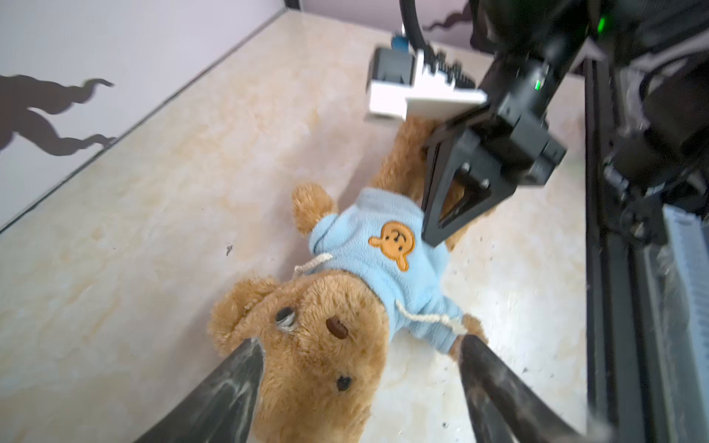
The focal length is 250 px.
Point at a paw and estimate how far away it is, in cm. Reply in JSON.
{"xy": [314, 205], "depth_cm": 24.0}
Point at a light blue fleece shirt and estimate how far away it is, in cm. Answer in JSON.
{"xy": [370, 237], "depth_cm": 20.5}
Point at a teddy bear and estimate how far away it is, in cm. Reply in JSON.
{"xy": [326, 319], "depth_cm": 15.6}
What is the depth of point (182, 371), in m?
0.250
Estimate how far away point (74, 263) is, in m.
0.309
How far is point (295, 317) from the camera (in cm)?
15.9
